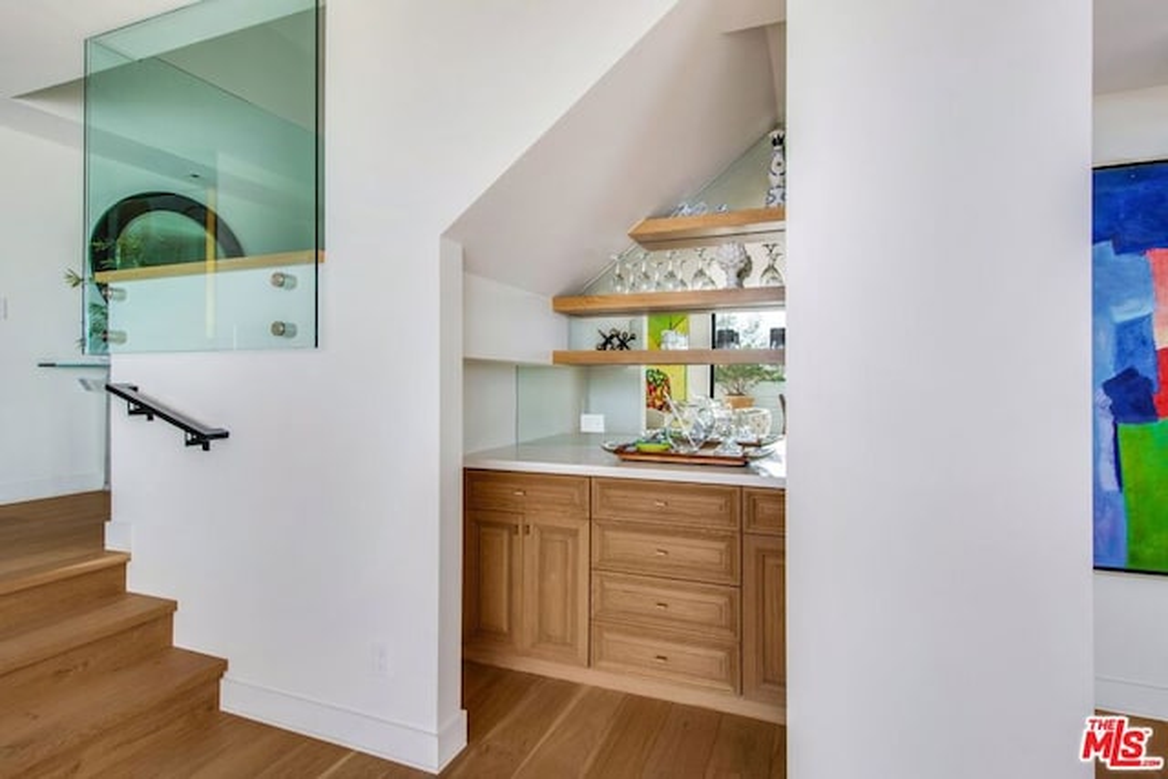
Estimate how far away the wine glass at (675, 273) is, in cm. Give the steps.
Opposite edges: (673, 251), (673, 290)
Physical size ≈ 20.6 cm
Size in the image = 290 - 251 = 39 px
Focal length ≈ 560 px
Distance from the camera = focal length · physical size / size in the image = 560 · 20.6 / 39 = 295.8 cm
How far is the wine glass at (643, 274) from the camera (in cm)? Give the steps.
Opposite edges: (642, 252), (647, 291)
Physical size ≈ 21.3 cm
Size in the image = √((647 - 642)² + (291 - 252)²) = 39 px
Distance from the camera = focal length · physical size / size in the image = 560 · 21.3 / 39 = 305.8 cm
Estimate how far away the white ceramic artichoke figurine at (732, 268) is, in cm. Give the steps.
Opposite edges: (734, 242), (734, 287)
Physical size ≈ 21.5 cm
Size in the image = 287 - 242 = 45 px
Distance from the camera = focal length · physical size / size in the image = 560 · 21.5 / 45 = 267.6 cm
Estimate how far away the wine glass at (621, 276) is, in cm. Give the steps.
Opposite edges: (620, 253), (622, 293)
Physical size ≈ 21.9 cm
Size in the image = √((622 - 620)² + (293 - 253)²) = 40 px
Distance from the camera = focal length · physical size / size in the image = 560 · 21.9 / 40 = 306.6 cm
